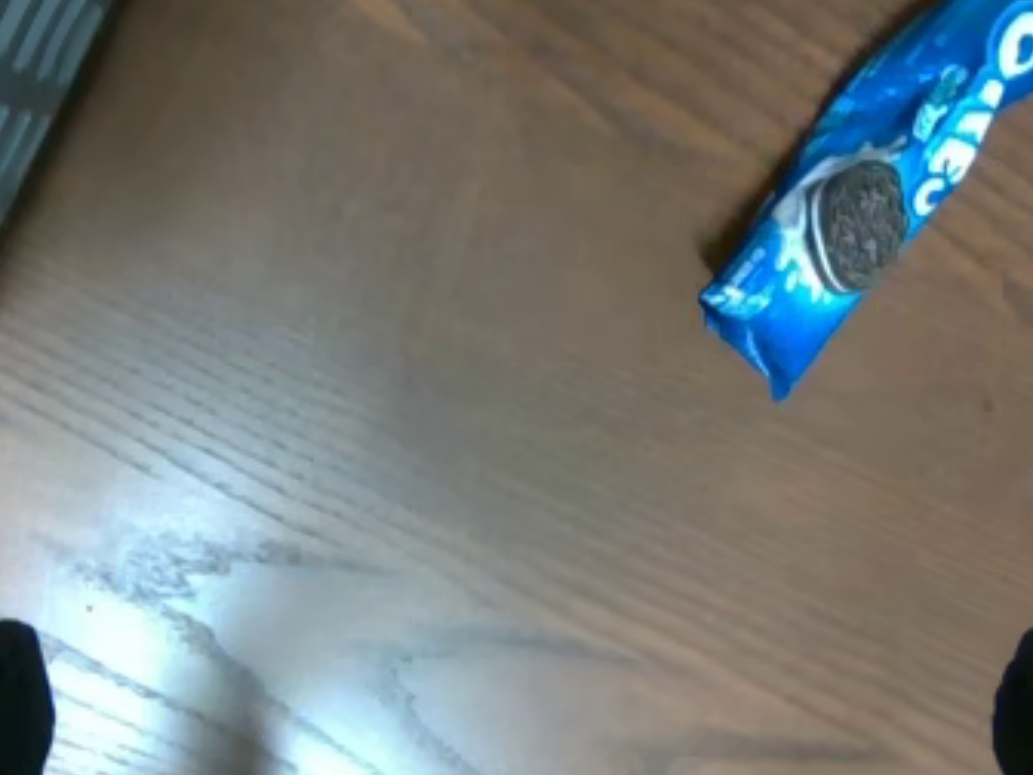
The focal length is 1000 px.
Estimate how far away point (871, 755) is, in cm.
40.3
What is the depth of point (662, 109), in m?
0.369
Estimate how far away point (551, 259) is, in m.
0.369
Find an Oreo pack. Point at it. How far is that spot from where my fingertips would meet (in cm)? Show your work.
Where the fingertips would meet: at (506, 682), depth ≈ 9.5 cm
Oreo pack: at (1006, 38), depth ≈ 33.8 cm
Forward = object depth − fingertip depth = 33.8 − 9.5 = 24.3 cm
Right of the fingertips ≈ 16.8 cm
Down from the fingertips ≈ -13.2 cm
Distance = √(forward² + right² + down²) = √(24.3² + 16.8² + (-13.2)²) = 32.4 cm
